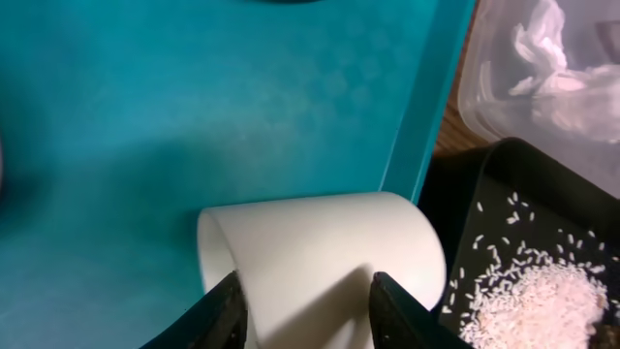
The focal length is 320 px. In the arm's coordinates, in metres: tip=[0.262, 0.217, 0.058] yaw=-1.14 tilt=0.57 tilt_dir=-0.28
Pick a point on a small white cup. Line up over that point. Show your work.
Small white cup: pixel (321, 241)
Going straight down, the gripper lands at: (306, 288)
Error right in the picture ≈ 0.005 m
Error up in the picture ≈ 0.014 m
Picture right, in the arm's axes = (cos(yaw), sin(yaw)) = (cos(-1.14), sin(-1.14)) = (0.418, -0.909)
Picture up, in the arm's axes = (-sin(yaw), cos(yaw)) = (0.909, 0.418)
Move = error right · picture right + error up · picture up = 0.005 · (0.418, -0.909) + 0.014 · (0.909, 0.418) = (0.015, 0.001) m
New position = tip + move = (0.262, 0.217) + (0.015, 0.001) = (0.277, 0.218) m
Distance to move = √(0.015² + 0.001²) = 0.015 m
Lined up already (within 0.02 m)? 0.015 < 0.02, so yes
